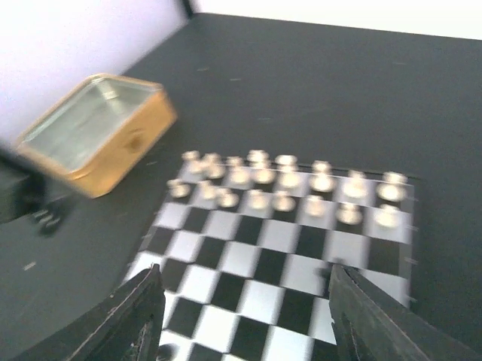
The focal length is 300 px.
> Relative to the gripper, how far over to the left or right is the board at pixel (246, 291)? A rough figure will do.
3 millimetres right.
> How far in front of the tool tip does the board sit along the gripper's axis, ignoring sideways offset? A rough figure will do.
123 millimetres.
